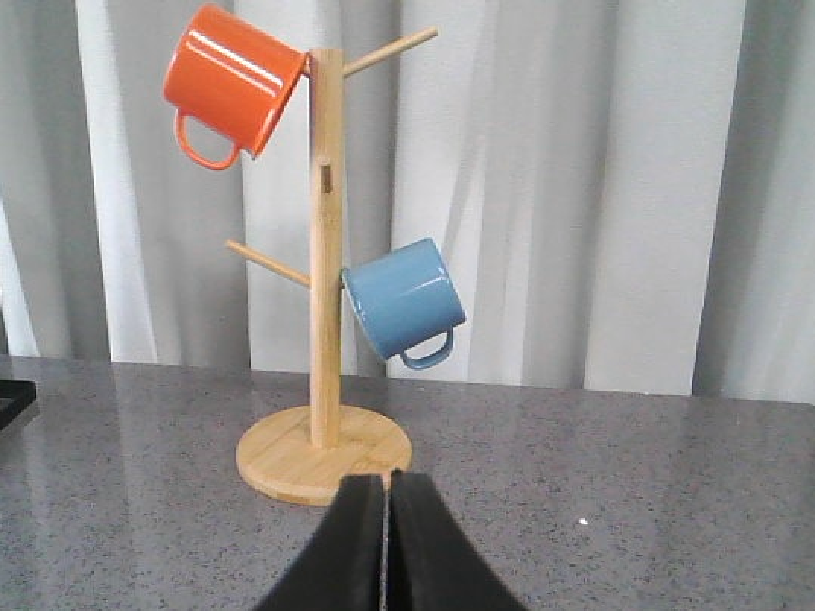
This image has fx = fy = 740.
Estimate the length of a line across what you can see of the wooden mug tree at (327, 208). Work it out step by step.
True span ≈ 29.2 cm
Edges: (309, 504), (337, 49)
Span in the image = √((337 − 309)² + (504 − 49)²) = 456 px
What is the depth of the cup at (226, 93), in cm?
41.3
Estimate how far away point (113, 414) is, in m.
0.62
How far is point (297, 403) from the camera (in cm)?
64.2
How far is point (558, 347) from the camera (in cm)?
69.0
